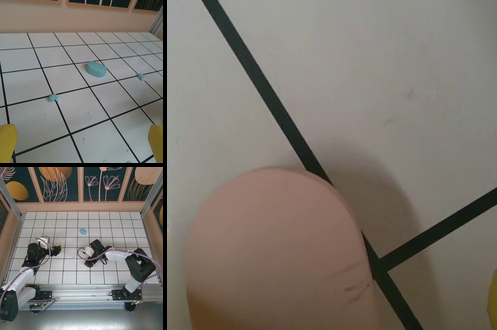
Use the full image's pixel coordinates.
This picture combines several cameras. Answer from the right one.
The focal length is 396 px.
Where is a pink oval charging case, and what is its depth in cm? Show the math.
Location: (283, 287)
Edge pixels: (186, 274), (370, 274)
Size in pixels = 370 − 186 = 184 px
Actual size ≈ 4.2 cm
Depth = focal length × actual size / size in pixels = 396 × 4.2 / 184 = 9.0 cm
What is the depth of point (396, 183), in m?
0.107
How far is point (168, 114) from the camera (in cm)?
11.1
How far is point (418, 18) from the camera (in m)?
0.107
